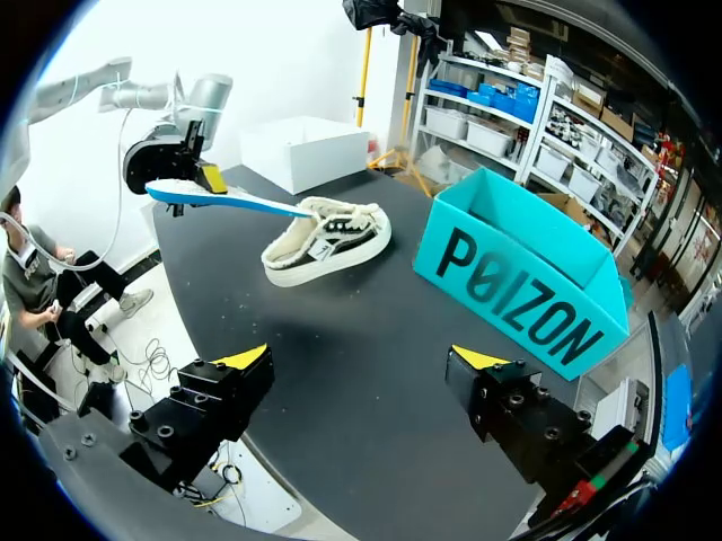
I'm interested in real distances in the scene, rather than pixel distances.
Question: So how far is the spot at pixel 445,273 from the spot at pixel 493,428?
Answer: 345 mm

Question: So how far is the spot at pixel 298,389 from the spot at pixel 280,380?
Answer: 27 mm

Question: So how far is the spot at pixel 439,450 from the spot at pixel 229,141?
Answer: 1900 mm

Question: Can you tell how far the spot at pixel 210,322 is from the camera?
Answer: 321 mm

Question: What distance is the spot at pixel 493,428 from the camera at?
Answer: 60 mm

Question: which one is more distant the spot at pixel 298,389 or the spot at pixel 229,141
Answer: The spot at pixel 229,141

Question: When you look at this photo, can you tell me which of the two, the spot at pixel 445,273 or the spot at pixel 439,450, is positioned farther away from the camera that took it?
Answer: The spot at pixel 445,273

